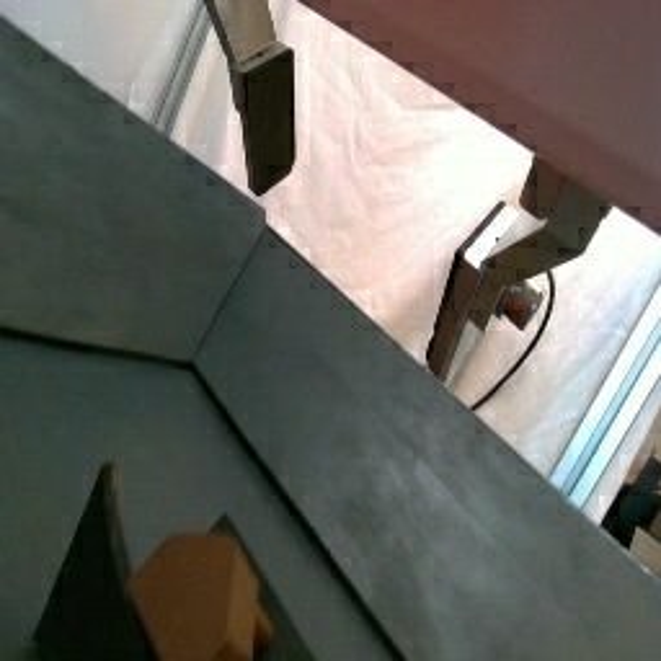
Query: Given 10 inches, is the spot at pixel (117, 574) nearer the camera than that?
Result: yes
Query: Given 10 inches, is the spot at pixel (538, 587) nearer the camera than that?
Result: no
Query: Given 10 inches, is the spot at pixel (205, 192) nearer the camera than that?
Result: no
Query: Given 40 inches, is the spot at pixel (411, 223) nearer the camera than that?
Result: yes
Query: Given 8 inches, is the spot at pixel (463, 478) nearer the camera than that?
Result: no
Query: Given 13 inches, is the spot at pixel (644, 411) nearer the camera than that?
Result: no
